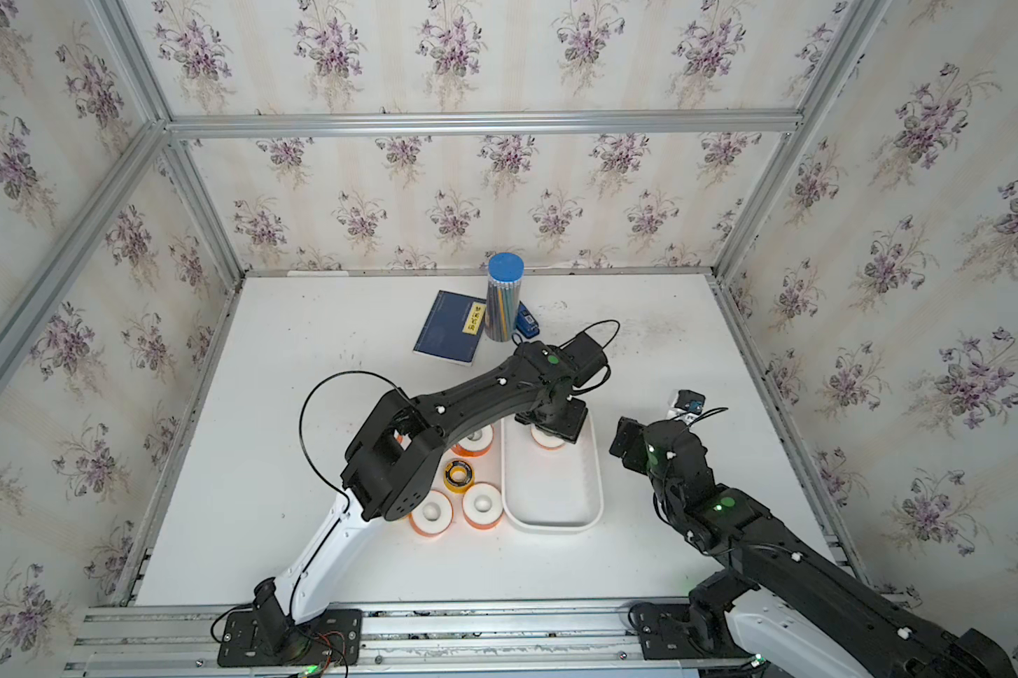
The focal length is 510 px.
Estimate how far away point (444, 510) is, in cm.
85.2
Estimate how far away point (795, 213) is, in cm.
103.6
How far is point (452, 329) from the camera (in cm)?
111.1
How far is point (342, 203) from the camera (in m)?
1.131
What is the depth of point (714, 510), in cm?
61.0
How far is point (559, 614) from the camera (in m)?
0.780
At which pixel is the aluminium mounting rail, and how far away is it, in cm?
(533, 639), 75.5 cm
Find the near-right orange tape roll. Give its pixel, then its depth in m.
(482, 501), 0.875 m
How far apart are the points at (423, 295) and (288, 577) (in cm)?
69.1
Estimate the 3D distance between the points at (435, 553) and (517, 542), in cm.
13.5
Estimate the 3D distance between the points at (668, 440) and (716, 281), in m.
0.780
